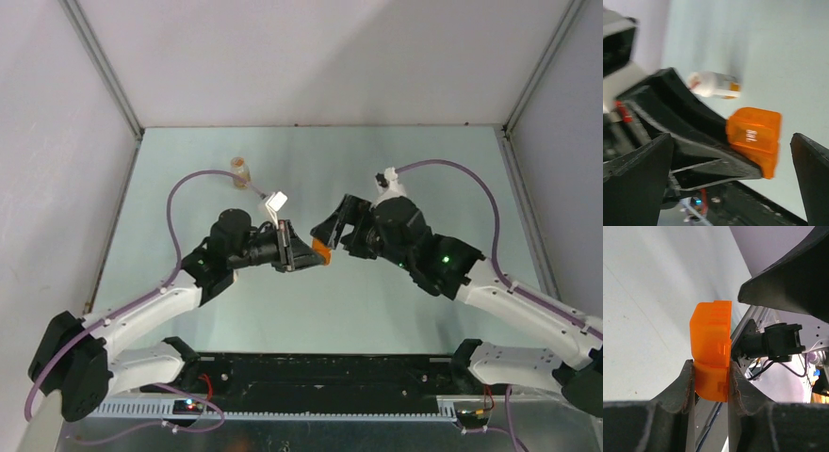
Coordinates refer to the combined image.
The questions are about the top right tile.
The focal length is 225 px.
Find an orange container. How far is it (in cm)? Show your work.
Position in the image: (755, 138)
Endpoints: (728, 139), (779, 144)
Apparent size = √((779 - 728)² + (144 - 139)²) = 51 px
Physical size ≈ 4.1 cm
Distance = focal length · physical size / apparent size = 225 · 4.1 / 51 = 18.1 cm
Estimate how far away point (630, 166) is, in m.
0.09
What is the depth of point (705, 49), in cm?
55.7
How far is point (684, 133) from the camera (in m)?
0.18
